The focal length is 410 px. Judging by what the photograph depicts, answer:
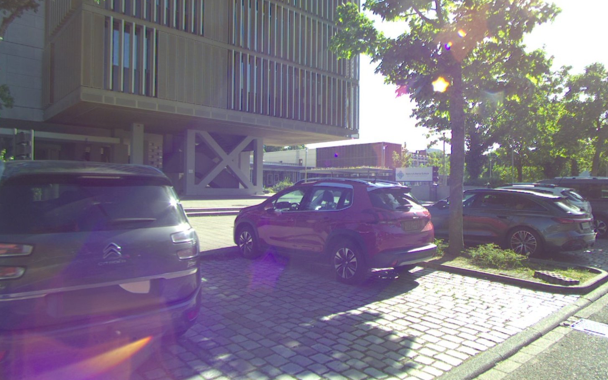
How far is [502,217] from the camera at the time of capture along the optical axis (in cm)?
923

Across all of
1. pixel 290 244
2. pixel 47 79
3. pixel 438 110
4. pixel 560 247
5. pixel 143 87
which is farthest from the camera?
pixel 47 79

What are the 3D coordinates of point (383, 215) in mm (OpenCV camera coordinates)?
(1156, 357, 6043)

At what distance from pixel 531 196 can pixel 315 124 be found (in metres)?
21.1

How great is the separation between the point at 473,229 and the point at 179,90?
58.2 ft

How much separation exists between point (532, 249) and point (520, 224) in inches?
23.9

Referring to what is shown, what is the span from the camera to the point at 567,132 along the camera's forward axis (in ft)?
46.1

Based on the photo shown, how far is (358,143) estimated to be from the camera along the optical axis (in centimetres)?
7206

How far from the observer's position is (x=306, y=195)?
7034mm

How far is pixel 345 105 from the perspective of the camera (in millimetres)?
31397

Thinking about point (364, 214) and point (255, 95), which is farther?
point (255, 95)

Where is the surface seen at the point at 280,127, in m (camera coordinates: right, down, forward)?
(-1.60, -4.15, 28.61)

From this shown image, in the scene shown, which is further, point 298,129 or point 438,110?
point 298,129

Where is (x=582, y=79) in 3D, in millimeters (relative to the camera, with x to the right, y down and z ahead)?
(9409, -3608, 13970)

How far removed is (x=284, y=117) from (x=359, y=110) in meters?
7.76

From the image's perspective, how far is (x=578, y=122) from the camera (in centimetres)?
1390

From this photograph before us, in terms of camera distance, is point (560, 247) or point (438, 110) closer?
point (560, 247)

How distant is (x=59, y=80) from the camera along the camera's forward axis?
22.2m

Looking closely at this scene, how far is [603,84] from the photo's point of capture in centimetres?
1384

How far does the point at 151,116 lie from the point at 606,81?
21.8 meters

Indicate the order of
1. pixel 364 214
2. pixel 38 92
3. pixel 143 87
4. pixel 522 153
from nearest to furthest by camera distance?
1. pixel 364 214
2. pixel 143 87
3. pixel 38 92
4. pixel 522 153

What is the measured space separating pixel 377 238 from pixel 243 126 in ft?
76.7

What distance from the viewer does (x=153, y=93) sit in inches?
872
